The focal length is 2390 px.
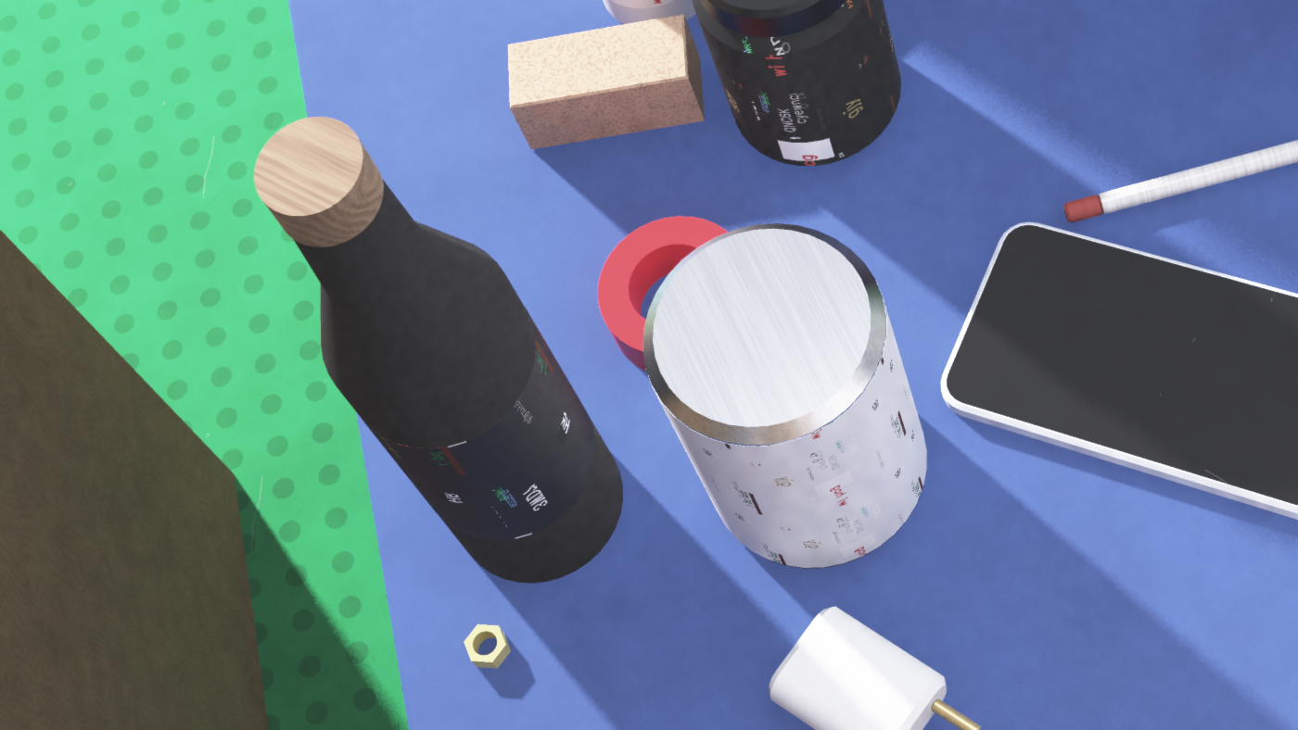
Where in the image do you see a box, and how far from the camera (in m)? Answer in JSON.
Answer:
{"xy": [605, 81], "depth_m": 0.859}

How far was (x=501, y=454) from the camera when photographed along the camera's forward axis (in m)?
0.726

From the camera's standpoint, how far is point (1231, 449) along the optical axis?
2.526 feet

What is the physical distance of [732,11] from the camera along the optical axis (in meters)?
0.778

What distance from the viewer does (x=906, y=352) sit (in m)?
0.820

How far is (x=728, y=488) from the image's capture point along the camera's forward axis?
0.742 meters

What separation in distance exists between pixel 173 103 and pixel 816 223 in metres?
0.954

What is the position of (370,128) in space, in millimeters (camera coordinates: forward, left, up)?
(911, 106, 90)

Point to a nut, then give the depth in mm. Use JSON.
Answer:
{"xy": [480, 636], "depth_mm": 805}

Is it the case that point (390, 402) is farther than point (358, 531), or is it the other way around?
point (358, 531)

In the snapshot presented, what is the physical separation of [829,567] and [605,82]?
19.6 cm

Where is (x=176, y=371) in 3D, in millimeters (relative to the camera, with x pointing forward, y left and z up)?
(1606, 317, -5)

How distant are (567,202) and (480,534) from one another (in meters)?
0.155

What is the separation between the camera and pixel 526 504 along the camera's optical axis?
0.758 metres

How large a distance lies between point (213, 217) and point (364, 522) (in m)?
0.269

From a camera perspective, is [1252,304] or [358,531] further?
[358,531]

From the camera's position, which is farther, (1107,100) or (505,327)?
(1107,100)

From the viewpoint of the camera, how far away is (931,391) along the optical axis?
2.662 feet

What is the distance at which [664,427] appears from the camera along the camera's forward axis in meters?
0.828
